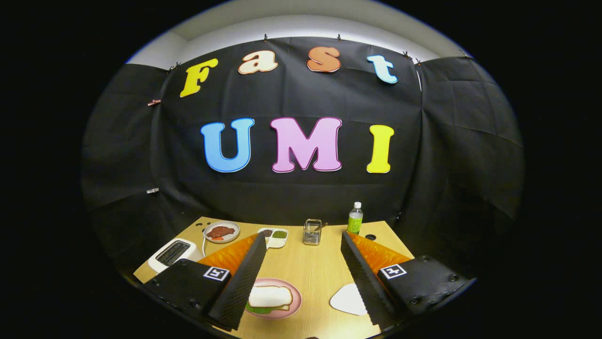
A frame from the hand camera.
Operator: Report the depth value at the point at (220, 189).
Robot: 31.3 in
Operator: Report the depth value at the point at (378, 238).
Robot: 24.0 in
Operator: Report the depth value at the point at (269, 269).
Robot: 18.3 in
